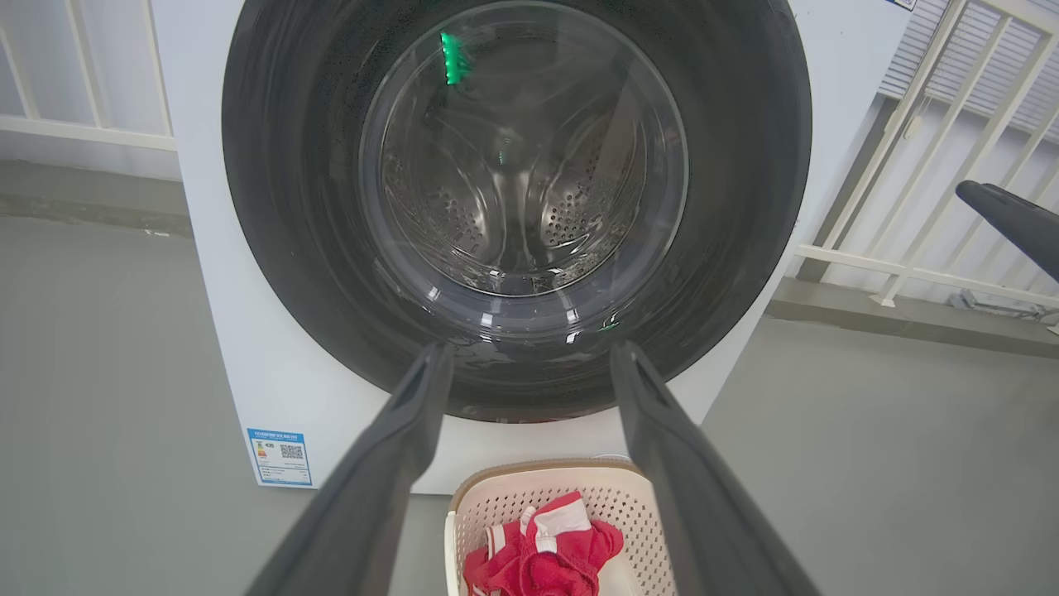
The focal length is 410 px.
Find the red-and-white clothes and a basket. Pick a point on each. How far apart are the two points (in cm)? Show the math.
Red-and-white clothes: at (539, 559), depth ≈ 47.4 cm
Basket: at (547, 471), depth ≈ 56.1 cm
Gap across the image ≈ 7.3 cm
Depth gap = 56.1 - 47.4 = 8.7 cm
Straight-line distance = sqrt(gap across the image^2 + depth gap^2) = sqrt(7.3^2 + 8.7^2) = 11.4 cm
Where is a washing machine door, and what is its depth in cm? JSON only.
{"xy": [280, 208], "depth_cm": 37.3}
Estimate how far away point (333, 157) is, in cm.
38.9
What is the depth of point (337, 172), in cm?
39.8
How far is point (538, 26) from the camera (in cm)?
35.0
